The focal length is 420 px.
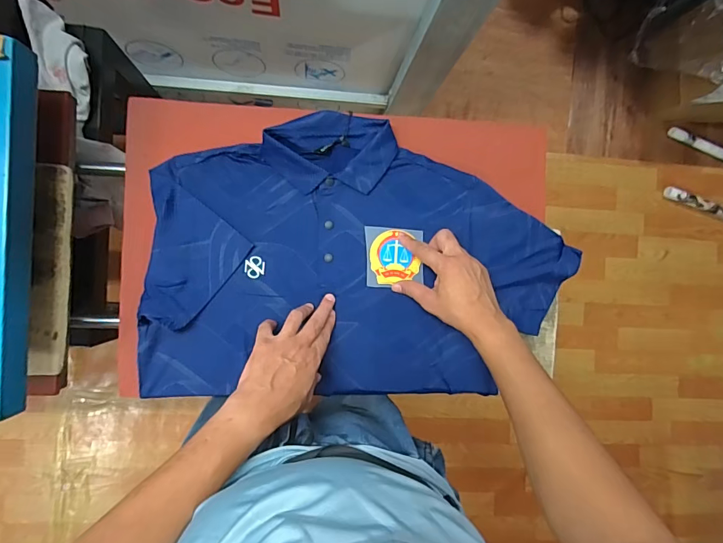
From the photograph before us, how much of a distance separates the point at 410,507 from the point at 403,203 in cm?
39.3

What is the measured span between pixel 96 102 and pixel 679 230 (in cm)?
181.1

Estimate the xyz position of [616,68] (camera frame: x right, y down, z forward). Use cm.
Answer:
(93.0, -74.0, 153.8)

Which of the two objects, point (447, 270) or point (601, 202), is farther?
point (601, 202)

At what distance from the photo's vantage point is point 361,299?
597mm

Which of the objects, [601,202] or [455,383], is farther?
[601,202]

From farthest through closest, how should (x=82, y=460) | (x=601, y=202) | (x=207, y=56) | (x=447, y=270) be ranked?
(x=601, y=202), (x=82, y=460), (x=207, y=56), (x=447, y=270)

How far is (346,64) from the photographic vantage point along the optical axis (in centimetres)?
107.4

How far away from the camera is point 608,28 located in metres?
1.498

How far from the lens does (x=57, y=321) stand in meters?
0.553

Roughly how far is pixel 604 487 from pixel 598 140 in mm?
1470

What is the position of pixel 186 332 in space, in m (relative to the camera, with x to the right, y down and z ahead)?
(-0.238, 0.083, 0.573)

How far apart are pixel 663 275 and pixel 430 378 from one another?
1.376 m

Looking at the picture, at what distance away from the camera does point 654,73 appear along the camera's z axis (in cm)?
147.2

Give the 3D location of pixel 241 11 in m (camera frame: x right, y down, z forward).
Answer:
(-0.250, -0.540, 0.878)

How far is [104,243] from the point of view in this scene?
2.477 ft

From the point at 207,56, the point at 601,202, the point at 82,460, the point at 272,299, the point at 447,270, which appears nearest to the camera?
the point at 447,270

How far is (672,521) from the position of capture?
1.489 meters

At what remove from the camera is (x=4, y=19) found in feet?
2.074

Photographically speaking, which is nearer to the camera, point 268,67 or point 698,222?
point 268,67

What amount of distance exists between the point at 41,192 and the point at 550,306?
2.334 ft

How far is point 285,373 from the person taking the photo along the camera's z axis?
1.591 feet

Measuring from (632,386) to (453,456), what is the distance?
68.4 cm
